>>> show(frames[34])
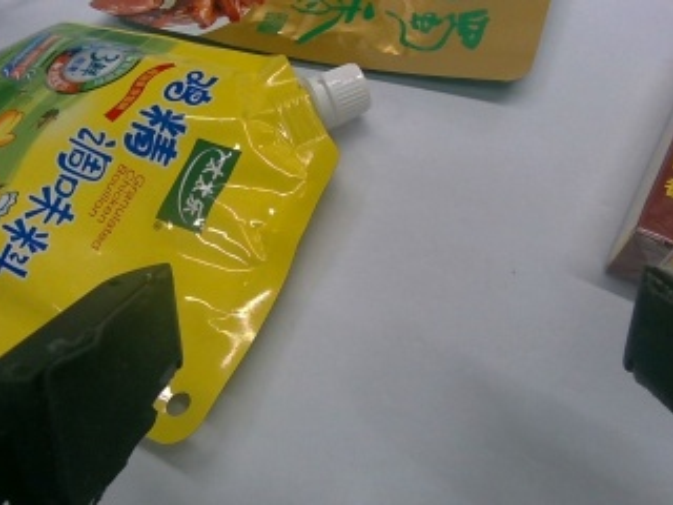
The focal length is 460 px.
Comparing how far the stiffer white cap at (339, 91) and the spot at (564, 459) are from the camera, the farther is the stiffer white cap at (339, 91).
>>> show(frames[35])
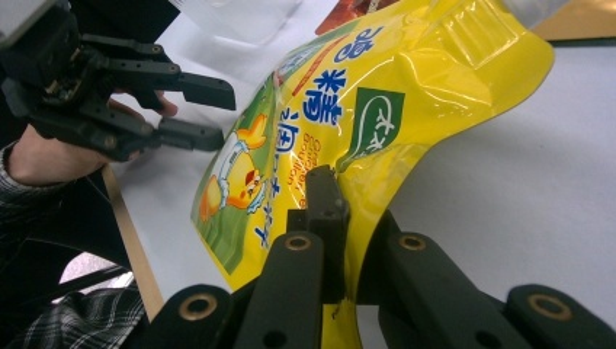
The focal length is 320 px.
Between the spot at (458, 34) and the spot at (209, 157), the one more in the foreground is the spot at (458, 34).
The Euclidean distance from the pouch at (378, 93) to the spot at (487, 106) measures 2.9 cm.
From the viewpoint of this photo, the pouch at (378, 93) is 9.2 cm away.
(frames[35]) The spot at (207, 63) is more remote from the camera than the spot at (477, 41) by 25.6 cm.
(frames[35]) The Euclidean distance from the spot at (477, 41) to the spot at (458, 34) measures 0.5 cm.
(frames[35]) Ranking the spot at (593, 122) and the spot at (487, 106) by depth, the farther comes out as the spot at (593, 122).
